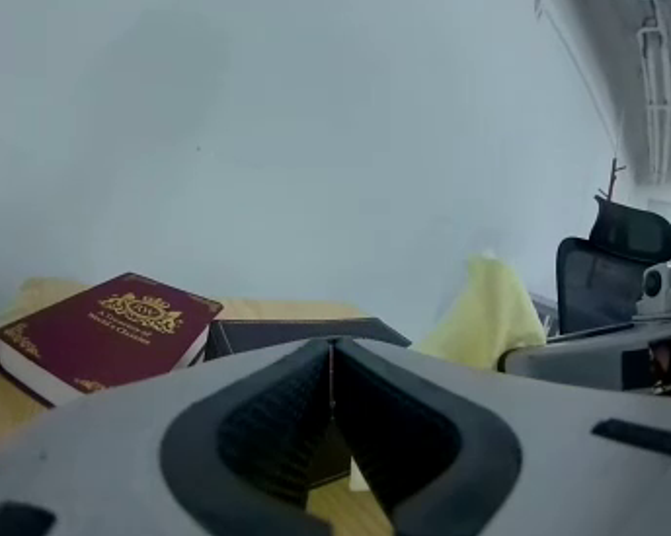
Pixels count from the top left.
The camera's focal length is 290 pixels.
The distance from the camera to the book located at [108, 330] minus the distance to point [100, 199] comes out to -15.4cm.
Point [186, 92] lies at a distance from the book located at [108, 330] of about 40.4cm.
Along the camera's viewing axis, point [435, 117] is 73.3cm out.
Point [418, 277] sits 90.1cm from the camera.
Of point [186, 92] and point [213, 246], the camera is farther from point [213, 246].
